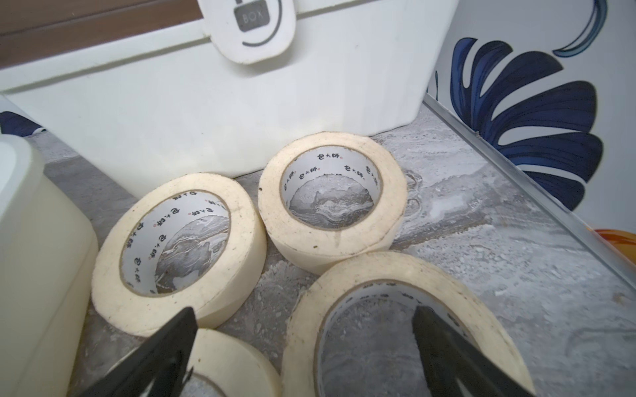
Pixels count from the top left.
### The roll at <379, 271> closer than 2 in to the lens? True or false?
false

### Let me know the depth of the brown lid at <99, 28>. Measure in inches. A rough figure will do.
It's about 5 in away.

### Depth estimate for the surface at <493, 348>, please. Measure in inches. A rough figure will do.
It's roughly 4 in from the lens.

